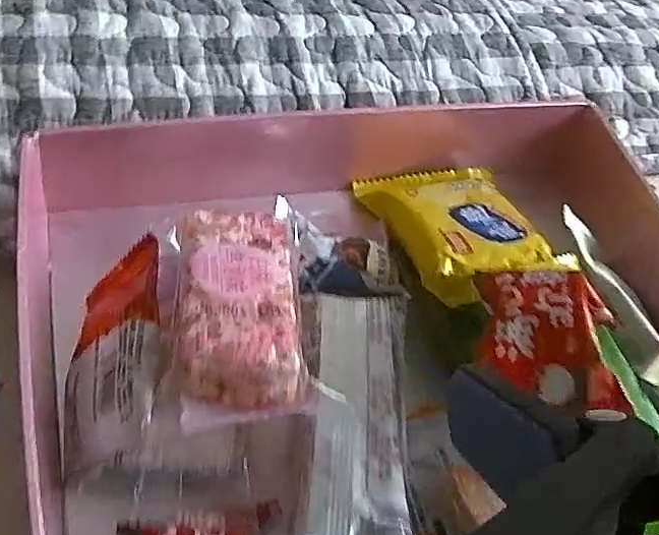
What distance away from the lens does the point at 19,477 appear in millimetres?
243

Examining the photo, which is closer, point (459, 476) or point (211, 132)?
point (459, 476)

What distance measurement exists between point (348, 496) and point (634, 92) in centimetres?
31.1

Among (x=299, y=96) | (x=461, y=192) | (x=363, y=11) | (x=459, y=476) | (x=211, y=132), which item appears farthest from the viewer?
(x=363, y=11)

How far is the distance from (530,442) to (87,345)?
164 millimetres

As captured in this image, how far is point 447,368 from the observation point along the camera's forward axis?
270 mm

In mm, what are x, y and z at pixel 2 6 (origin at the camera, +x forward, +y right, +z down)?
(320, -153, -123)

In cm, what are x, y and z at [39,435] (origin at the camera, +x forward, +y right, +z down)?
(20.0, -8.1, 4.9)

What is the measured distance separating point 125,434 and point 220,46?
0.197 m

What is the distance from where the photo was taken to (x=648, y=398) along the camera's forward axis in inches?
9.51

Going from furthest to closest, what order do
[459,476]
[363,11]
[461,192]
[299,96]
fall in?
[363,11]
[299,96]
[461,192]
[459,476]

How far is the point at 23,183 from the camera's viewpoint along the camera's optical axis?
0.245m

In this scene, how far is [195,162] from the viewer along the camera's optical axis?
29.2 cm

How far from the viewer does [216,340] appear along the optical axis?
0.209 meters

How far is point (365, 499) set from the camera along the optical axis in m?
0.196

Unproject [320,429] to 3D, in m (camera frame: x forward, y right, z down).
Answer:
(0.214, -0.002, 0.047)

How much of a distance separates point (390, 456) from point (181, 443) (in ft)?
0.197

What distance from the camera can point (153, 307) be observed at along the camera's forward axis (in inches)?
9.03

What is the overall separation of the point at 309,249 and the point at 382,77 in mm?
115

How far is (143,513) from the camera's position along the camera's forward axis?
0.202 m

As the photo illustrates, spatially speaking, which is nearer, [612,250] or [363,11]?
[612,250]

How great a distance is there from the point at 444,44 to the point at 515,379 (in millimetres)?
216
